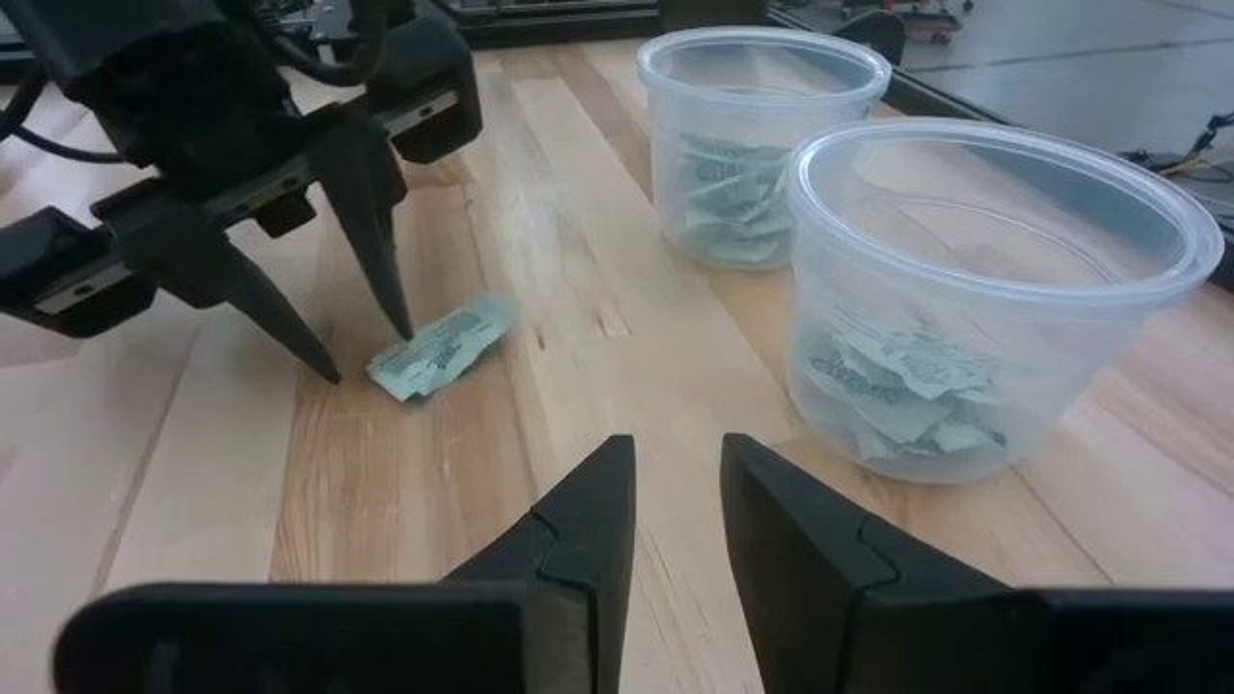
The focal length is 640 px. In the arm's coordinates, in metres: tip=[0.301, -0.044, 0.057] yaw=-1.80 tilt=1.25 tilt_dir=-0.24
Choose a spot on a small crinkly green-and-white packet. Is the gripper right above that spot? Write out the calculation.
Small crinkly green-and-white packet: at (421, 365)
Spot straight below the gripper: (651, 671)
Gap right in the image ~ -0.085 m
Gap up in the image ~ 0.114 m
Image right, in the arm's axes = (cos(yaw), sin(yaw)) = (cos(-1.80), sin(-1.80)) = (-0.227, -0.974)
Image up, in the arm's axes = (-sin(yaw), cos(yaw)) = (0.974, -0.227)
Move = gap right * image right + gap up * image up = -0.085 * (-0.227, -0.974) + 0.114 * (0.974, -0.227) = (0.130, 0.057) m
New position = tip + move = (0.301, -0.044) + (0.130, 0.057) = (0.431, 0.013) m
Length of the move = sqrt(0.130**2 + 0.057**2) = 0.142 m
Lined up (within 0.02 m)? 0.142 >= 0.02, so no
